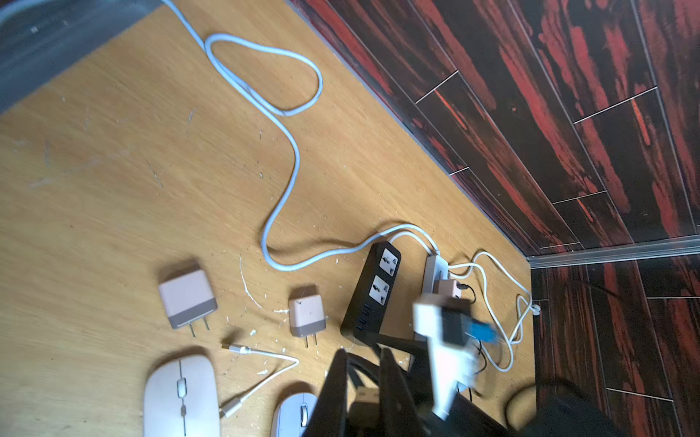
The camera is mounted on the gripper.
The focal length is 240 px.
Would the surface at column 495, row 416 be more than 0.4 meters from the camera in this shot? yes
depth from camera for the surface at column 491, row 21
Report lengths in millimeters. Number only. 393
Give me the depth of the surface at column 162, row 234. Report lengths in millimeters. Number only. 267
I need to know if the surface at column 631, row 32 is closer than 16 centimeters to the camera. no
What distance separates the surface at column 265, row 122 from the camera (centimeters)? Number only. 37.0
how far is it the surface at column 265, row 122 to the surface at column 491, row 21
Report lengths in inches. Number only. 15.3
